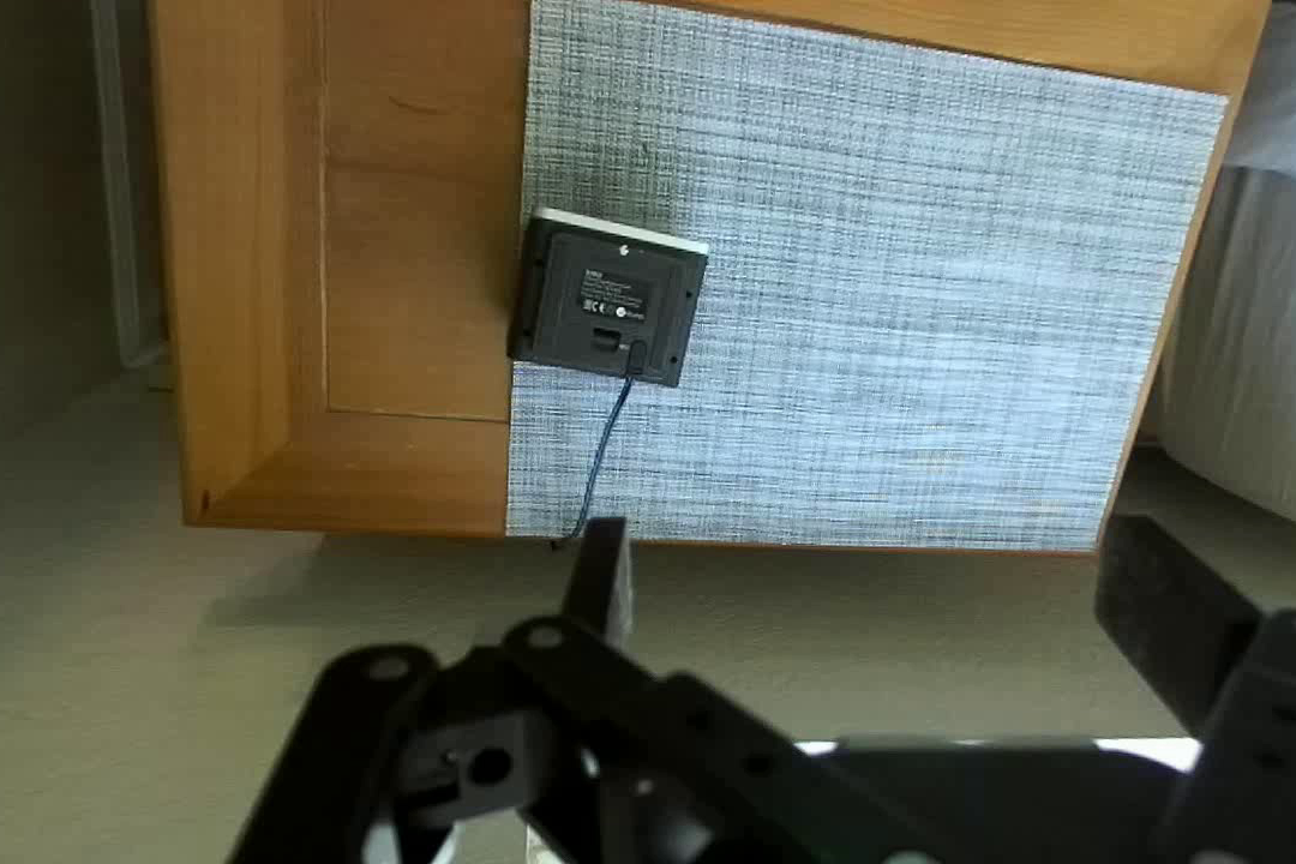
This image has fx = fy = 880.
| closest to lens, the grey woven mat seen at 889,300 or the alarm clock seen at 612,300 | The alarm clock |
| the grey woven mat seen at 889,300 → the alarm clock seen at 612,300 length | 19.8 centimetres |
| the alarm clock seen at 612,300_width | 9.8 centimetres |
